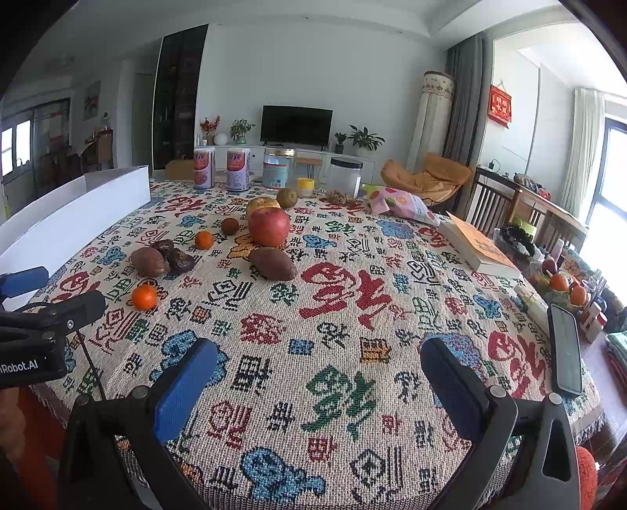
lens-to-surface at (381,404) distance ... 18.1 centimetres
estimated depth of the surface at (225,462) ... 12.3 centimetres
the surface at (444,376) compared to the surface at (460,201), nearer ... the surface at (444,376)
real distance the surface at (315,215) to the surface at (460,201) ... 232.3 centimetres
